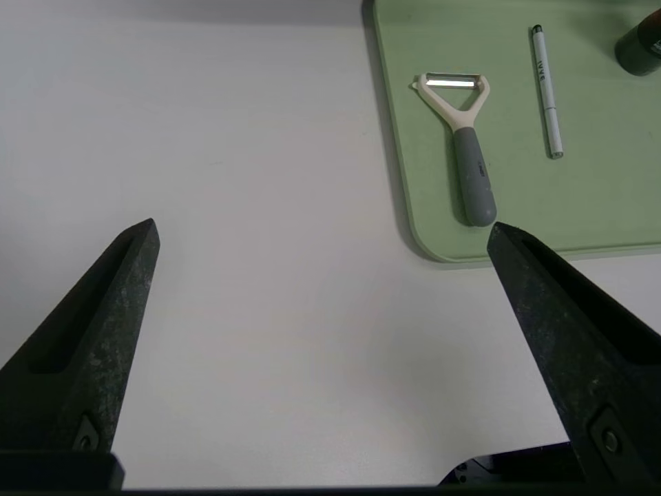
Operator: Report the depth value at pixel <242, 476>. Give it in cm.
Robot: I'd say 28.5 cm.
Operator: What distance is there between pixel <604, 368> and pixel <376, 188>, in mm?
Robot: I'd say 290 mm.
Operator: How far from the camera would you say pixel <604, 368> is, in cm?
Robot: Roughly 8.4 cm from the viewpoint.
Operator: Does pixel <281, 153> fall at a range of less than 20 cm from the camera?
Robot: No
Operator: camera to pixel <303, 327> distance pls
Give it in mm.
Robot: That's 321 mm.
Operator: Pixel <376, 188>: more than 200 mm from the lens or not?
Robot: Yes
